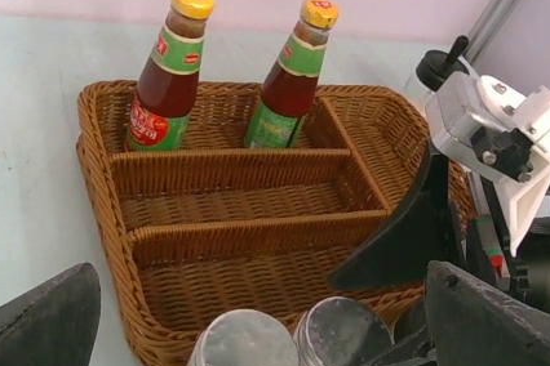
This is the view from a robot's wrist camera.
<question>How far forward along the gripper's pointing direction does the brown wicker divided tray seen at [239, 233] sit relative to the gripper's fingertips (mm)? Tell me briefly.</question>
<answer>Still 210 mm.</answer>
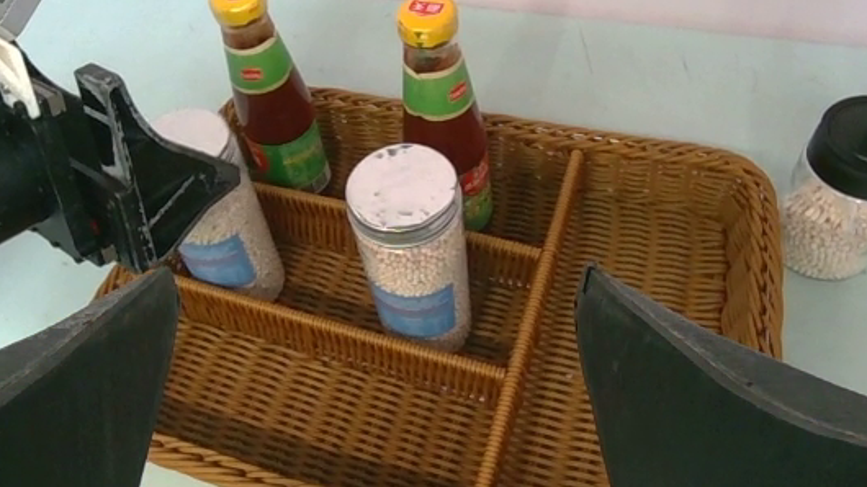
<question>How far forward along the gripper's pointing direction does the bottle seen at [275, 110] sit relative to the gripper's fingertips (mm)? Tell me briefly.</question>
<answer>Still 259 mm.</answer>
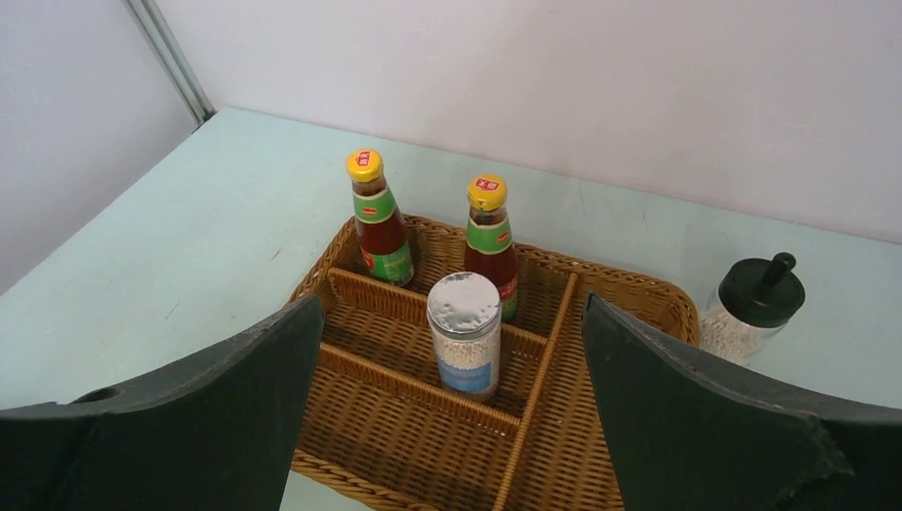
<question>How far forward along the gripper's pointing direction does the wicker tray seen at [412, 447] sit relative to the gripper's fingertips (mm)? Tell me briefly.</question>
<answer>Still 51 mm.</answer>
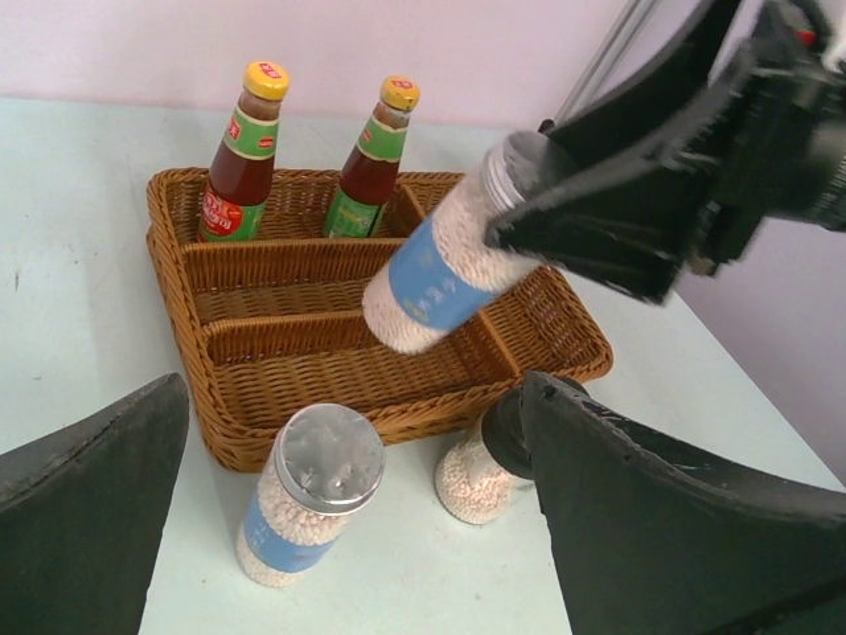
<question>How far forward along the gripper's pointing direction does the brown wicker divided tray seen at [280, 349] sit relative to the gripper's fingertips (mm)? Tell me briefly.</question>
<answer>Still 204 mm.</answer>
